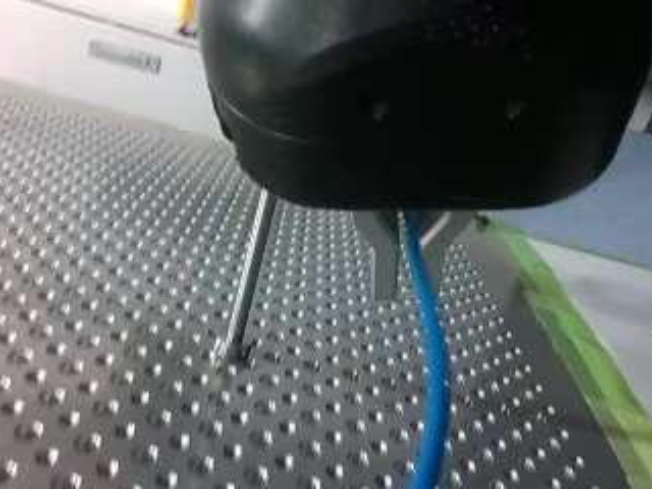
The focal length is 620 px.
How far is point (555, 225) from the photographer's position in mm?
765

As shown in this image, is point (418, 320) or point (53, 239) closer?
point (53, 239)

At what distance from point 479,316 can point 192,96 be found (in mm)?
822

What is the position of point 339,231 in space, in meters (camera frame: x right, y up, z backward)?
(0.011, 0.011, -0.496)

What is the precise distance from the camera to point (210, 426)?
0.243 m

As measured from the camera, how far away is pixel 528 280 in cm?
51.3

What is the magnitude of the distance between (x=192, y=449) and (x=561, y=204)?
70.7 centimetres

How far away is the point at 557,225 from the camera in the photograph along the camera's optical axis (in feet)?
2.515

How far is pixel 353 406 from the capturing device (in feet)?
0.920

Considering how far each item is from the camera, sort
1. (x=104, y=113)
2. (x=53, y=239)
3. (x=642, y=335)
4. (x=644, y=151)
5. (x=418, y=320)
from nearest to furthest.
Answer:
1. (x=53, y=239)
2. (x=418, y=320)
3. (x=642, y=335)
4. (x=104, y=113)
5. (x=644, y=151)

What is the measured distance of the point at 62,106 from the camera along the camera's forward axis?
0.604m

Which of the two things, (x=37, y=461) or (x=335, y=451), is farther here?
(x=335, y=451)

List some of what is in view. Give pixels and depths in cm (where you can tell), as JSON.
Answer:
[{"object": "thin post", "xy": [251, 269], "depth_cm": 28.0}, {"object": "blue cable", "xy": [432, 375]}]

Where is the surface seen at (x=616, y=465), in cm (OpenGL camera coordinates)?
(14.1, -10.7, -29.2)

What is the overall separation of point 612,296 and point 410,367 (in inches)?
12.12

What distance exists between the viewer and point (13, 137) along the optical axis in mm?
492

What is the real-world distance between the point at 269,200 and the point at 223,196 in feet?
0.790

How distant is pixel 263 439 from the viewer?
0.243 m
